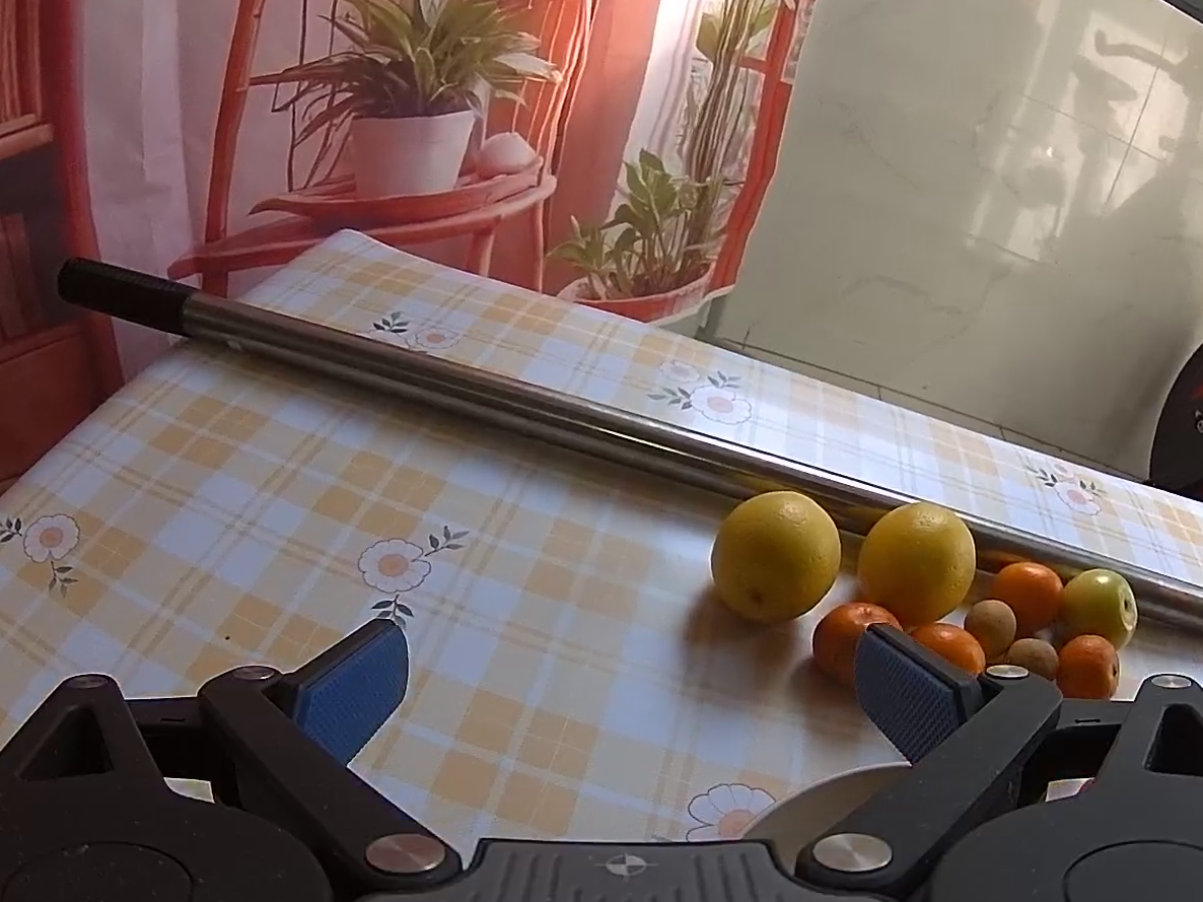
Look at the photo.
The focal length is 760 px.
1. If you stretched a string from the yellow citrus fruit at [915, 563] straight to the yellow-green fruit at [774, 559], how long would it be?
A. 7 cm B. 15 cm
A. 7 cm
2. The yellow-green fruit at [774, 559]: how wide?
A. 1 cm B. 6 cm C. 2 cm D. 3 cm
B. 6 cm
